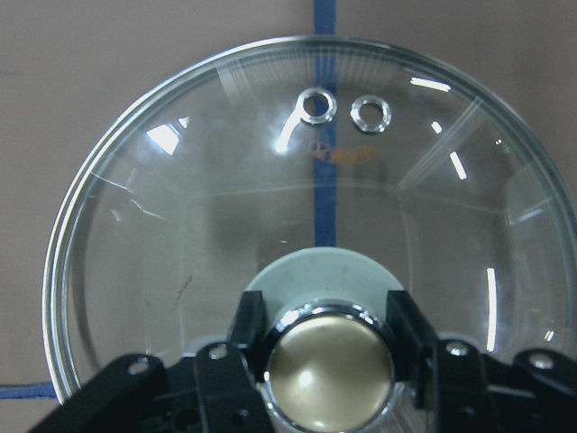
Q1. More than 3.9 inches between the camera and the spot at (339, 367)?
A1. yes

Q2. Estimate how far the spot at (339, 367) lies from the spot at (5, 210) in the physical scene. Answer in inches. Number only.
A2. 7.0

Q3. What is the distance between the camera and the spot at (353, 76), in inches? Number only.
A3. 7.5

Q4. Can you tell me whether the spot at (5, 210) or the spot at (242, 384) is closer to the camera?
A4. spot at (242, 384)

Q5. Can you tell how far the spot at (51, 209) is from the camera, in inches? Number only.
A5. 8.0

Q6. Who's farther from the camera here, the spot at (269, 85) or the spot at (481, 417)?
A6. spot at (269, 85)

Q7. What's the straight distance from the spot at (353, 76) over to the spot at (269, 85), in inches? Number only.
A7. 1.5

